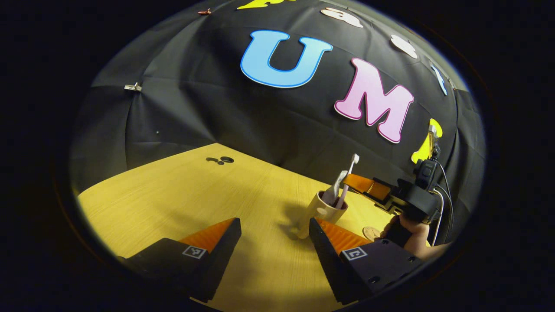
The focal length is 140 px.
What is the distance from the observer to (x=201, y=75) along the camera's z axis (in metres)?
0.416

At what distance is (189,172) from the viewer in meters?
0.334

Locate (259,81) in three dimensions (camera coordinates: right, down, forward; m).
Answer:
(-0.060, -0.316, 0.418)

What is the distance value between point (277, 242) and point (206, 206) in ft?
0.543

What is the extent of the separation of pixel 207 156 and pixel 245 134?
0.183 metres

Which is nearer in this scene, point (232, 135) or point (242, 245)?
point (242, 245)

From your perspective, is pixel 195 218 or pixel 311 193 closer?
pixel 195 218

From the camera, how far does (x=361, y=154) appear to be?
491 mm

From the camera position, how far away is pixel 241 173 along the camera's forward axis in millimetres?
436

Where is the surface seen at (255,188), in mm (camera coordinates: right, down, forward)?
(-61, 93, 388)

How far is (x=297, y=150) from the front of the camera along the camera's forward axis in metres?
0.543

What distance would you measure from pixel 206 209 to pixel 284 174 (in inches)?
14.04

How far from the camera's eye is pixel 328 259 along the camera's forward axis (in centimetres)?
7.5

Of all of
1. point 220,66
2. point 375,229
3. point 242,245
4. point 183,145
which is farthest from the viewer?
point 183,145

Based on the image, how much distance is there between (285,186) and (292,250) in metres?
0.264

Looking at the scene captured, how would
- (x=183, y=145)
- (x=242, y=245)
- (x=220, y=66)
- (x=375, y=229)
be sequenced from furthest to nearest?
1. (x=183, y=145)
2. (x=220, y=66)
3. (x=375, y=229)
4. (x=242, y=245)

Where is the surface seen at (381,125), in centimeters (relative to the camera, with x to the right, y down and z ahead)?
(41.0, -15.2, 41.3)

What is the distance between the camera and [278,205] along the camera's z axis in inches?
13.50

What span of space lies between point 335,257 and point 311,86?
19.93 inches

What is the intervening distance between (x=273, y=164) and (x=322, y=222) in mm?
477

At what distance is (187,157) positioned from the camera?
399 millimetres

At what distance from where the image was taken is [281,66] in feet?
1.253

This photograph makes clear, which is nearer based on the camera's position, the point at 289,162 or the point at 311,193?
the point at 311,193
